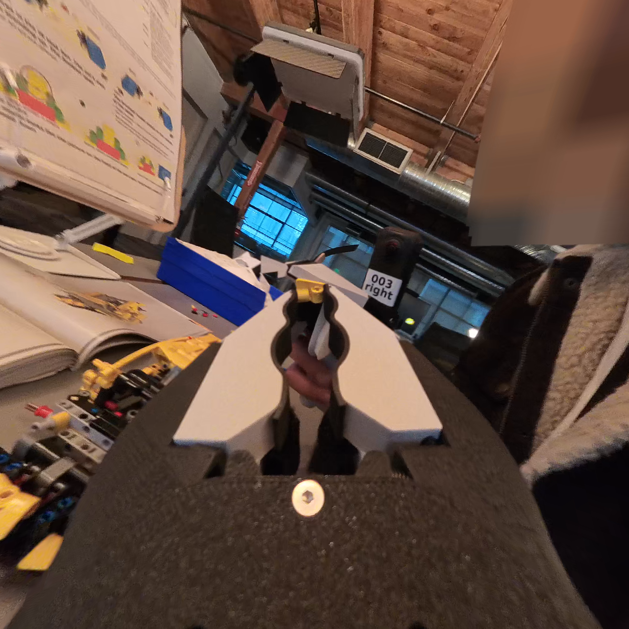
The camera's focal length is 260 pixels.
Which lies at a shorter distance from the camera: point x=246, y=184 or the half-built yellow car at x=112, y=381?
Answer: half-built yellow car at x=112, y=381
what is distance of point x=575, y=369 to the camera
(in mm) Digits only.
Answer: 223
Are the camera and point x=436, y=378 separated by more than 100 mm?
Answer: No.
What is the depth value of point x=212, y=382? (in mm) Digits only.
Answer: 78
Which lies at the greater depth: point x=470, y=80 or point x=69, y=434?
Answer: point x=470, y=80
